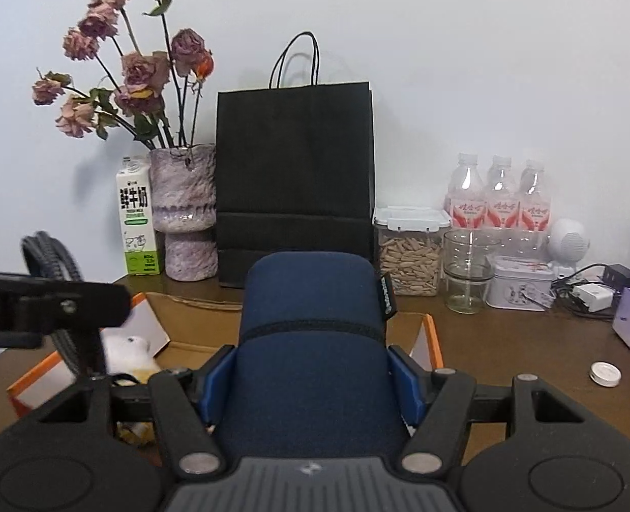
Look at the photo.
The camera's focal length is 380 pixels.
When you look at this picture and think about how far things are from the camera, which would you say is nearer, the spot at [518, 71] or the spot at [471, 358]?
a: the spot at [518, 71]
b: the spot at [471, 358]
b: the spot at [471, 358]
